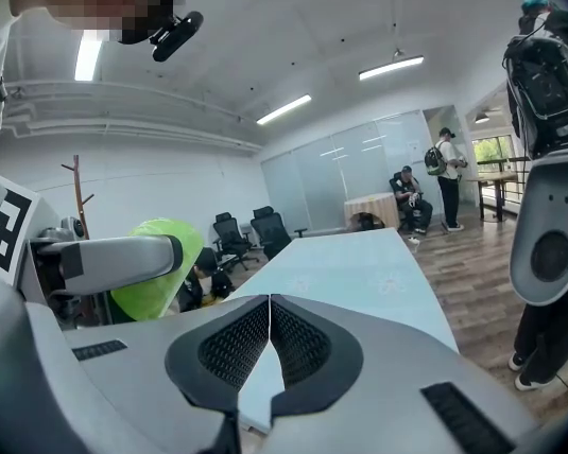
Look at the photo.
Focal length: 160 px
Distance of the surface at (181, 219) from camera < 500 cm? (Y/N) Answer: Y.
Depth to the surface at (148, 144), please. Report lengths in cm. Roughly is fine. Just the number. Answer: 197
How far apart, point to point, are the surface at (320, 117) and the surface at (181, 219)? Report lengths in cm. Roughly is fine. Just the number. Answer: 368
